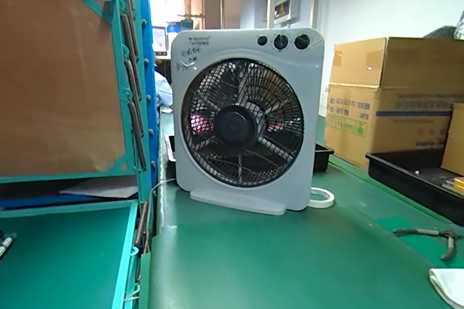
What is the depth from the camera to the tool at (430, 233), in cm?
62.5
